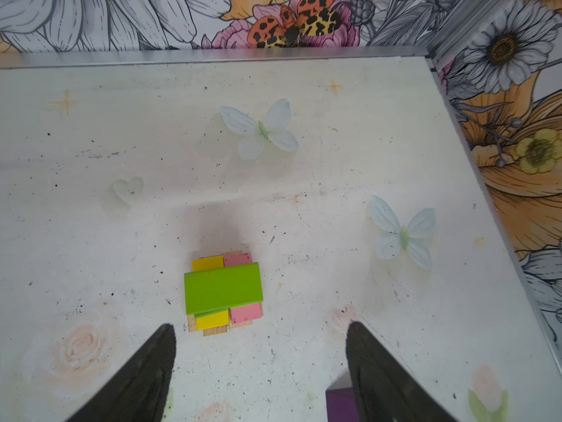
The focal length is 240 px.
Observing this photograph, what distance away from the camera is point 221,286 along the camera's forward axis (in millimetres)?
187

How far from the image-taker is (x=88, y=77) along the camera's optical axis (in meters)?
0.29

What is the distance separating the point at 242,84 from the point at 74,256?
295 mm

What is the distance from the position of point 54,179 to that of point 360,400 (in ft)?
1.13

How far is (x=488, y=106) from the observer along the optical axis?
445 millimetres

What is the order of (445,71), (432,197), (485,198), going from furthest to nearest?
(445,71) > (485,198) > (432,197)

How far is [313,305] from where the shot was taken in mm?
291

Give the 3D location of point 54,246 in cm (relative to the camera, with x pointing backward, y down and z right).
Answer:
(-23.7, 3.6, -24.2)

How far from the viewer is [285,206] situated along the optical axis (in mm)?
313

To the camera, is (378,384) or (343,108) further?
(343,108)

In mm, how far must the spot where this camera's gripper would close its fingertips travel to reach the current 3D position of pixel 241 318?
143

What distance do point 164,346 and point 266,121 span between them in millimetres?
305

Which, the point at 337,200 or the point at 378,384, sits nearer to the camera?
the point at 378,384

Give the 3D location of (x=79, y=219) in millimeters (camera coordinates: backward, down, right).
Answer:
(-249, 9, -226)

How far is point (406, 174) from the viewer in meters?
0.37

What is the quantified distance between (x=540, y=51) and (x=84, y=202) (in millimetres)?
654

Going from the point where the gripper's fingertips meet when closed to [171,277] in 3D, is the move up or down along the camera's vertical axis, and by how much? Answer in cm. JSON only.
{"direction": "down", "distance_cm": 2.1}

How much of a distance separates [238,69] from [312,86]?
0.12 metres

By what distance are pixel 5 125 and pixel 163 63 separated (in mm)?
201

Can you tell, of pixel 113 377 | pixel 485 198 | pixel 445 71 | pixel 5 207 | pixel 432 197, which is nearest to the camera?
pixel 113 377

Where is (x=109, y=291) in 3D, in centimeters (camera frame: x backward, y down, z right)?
(-24.0, 8.0, -18.3)

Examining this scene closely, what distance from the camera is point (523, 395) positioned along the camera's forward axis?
0.33 metres

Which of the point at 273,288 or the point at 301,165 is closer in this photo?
the point at 273,288

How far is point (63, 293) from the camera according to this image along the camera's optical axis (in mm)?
230

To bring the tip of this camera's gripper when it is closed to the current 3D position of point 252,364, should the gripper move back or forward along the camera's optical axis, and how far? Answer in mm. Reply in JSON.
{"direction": "forward", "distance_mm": 164}

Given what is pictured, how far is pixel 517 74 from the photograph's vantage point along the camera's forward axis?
0.40 meters

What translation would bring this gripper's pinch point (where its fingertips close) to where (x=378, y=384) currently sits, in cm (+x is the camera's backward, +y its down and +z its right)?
(1.7, 0.3, 3.8)
